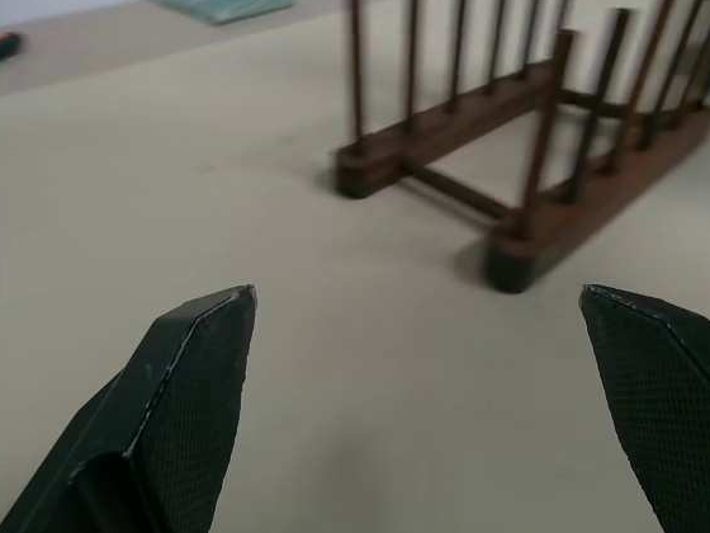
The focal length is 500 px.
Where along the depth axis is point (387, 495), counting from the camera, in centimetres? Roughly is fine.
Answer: 12 cm
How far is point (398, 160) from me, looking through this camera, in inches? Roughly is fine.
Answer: 10 in
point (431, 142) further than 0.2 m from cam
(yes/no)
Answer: yes
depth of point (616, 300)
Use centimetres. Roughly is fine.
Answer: 9 cm
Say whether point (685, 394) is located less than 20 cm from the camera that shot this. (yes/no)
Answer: yes
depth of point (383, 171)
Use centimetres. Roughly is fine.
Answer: 25 cm
